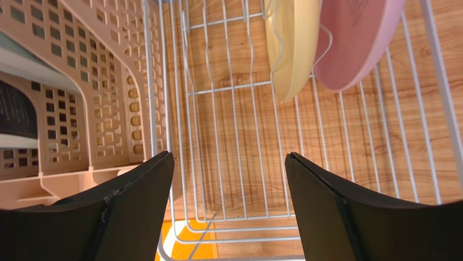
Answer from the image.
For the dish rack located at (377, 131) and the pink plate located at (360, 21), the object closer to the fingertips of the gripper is the pink plate.
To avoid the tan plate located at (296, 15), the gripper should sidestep left.
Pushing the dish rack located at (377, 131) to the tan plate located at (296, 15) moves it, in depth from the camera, closer
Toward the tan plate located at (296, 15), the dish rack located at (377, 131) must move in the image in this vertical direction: up.
